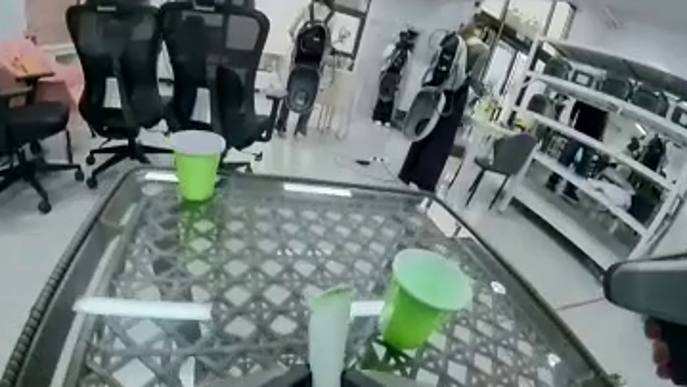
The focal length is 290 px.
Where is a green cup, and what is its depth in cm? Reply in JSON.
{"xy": [427, 290], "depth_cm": 22.8}
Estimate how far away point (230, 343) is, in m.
0.240
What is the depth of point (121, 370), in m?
0.188
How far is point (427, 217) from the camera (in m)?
0.537
